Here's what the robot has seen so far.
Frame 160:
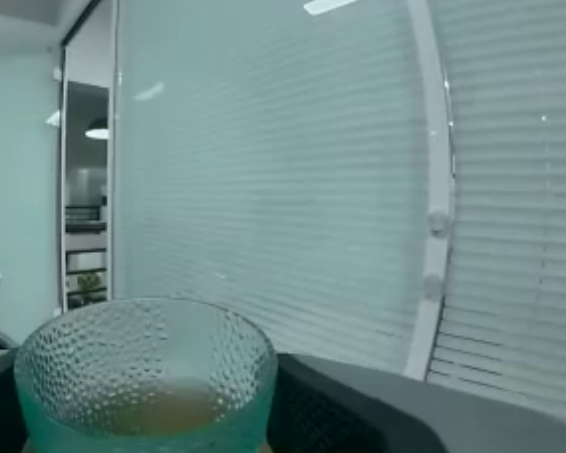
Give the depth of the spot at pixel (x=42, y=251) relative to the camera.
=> 1410 mm.
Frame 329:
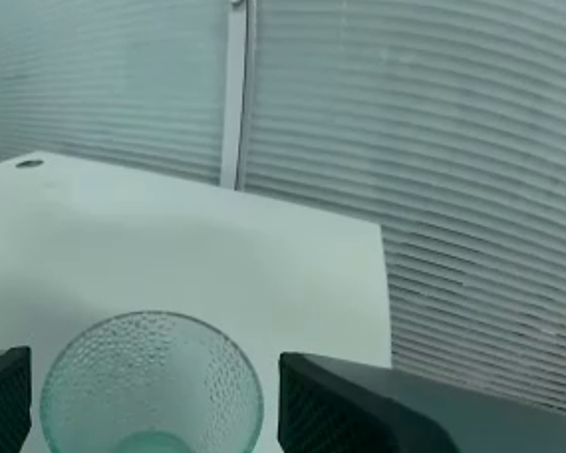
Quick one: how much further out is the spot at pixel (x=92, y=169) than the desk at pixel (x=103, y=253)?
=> 202 mm.
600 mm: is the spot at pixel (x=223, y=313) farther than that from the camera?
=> No.
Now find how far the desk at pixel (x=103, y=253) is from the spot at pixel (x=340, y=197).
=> 405 mm.
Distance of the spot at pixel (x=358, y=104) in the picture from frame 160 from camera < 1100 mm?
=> Yes.
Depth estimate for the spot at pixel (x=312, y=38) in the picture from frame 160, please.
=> 588 mm.
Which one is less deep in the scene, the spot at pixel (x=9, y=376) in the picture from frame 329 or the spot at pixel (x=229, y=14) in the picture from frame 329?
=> The spot at pixel (x=9, y=376) in the picture from frame 329.
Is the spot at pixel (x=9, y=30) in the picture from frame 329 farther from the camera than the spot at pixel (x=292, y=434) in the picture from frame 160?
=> Yes.
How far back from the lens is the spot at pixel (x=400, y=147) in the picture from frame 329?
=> 505 mm.
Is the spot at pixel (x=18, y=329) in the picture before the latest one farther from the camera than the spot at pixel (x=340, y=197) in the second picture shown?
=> Yes.
